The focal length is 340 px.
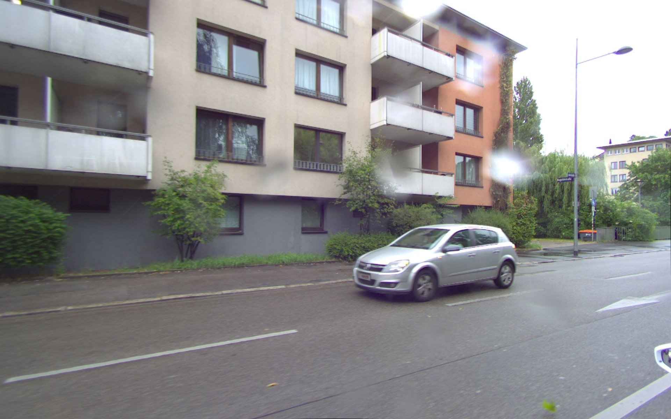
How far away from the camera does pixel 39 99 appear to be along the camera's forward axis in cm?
970

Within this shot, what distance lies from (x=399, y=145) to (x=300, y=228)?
6998mm

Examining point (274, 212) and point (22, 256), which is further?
point (274, 212)

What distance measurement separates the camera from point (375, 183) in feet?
41.5

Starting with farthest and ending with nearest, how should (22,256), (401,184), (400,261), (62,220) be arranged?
(401,184)
(62,220)
(22,256)
(400,261)

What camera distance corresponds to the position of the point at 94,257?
9.86 meters

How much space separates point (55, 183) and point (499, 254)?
11.6 meters

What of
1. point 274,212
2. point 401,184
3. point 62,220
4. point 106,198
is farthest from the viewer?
point 401,184

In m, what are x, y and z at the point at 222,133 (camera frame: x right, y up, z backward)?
(-4.04, 2.63, -12.00)

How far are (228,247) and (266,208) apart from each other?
1.92 m

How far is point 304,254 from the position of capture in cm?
1197

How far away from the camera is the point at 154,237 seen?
10.7 m

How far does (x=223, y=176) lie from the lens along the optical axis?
37.8ft

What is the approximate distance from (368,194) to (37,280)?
961cm

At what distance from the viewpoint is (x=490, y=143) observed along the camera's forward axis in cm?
1995

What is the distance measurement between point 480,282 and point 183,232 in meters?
8.33

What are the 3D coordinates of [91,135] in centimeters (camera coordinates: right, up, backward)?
(-629, 187, -876)

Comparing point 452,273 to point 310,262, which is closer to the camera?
point 452,273

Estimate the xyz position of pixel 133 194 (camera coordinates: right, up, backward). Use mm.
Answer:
(-6199, 506, -10418)

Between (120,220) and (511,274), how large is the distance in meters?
10.9

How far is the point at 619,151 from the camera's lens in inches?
2937

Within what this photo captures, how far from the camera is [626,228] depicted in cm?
2538

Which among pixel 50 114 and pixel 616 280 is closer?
pixel 616 280
